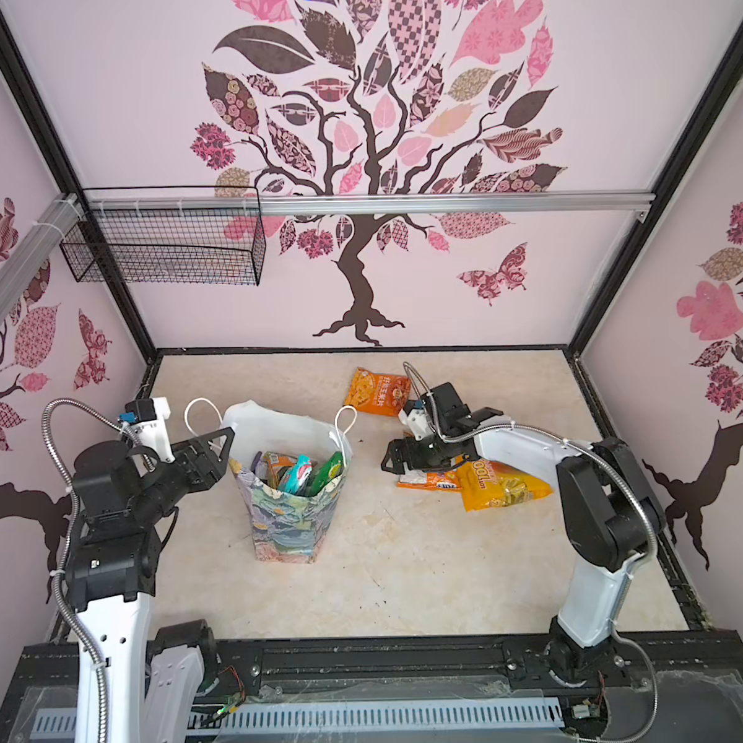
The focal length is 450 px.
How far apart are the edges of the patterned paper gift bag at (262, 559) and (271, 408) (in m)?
0.295
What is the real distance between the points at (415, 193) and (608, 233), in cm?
47.8
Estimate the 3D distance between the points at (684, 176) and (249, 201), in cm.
86.8
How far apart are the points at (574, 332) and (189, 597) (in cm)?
115.2
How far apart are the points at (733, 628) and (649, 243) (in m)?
0.775
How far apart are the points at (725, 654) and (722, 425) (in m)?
0.398
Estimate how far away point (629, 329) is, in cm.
113.3
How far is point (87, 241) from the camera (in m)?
0.969
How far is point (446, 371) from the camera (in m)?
1.190
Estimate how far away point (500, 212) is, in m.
1.002
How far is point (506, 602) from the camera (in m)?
0.830
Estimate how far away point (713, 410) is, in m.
0.816
